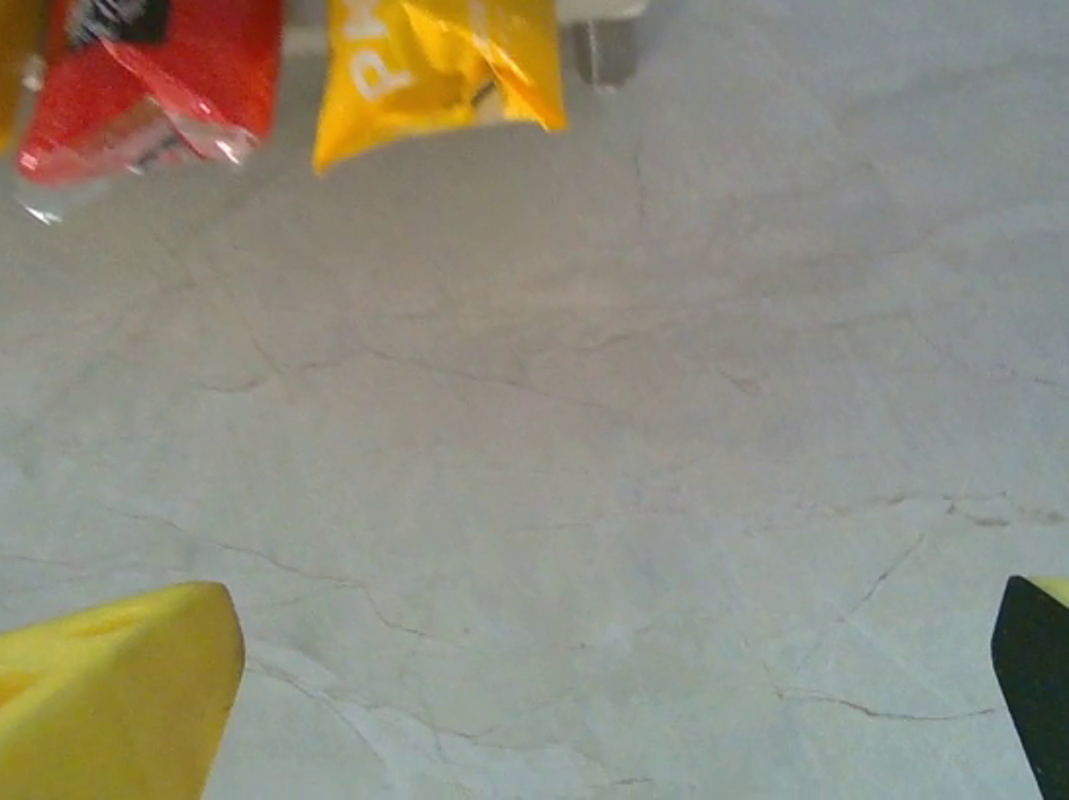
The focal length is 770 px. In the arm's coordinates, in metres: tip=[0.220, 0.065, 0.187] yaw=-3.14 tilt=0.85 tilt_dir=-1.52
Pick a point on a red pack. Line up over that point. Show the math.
Red pack: pixel (153, 6)
Where the gripper would land: (645, 640)
Offset right in the image ≈ -0.137 m
Offset up in the image ≈ 0.169 m
Image right, in the arm's axes = (cos(yaw), sin(yaw)) = (cos(-3.14), sin(-3.14)) = (-1.000, -0.002)
Image up, in the arm's axes = (-sin(yaw), cos(yaw)) = (0.002, -1.000)
Move = offset right × image right + offset up × image up = -0.137 × (-1.000, -0.002) + 0.169 × (0.002, -1.000) = (0.137, -0.169) m
Target = tip + move = (0.220, 0.065) + (0.137, -0.169) = (0.357, -0.104) m
Length of the move = √(0.137² + (-0.169)²) = 0.218 m
Already lined up (within 0.02 m)? 0.218 ≥ 0.02, so no
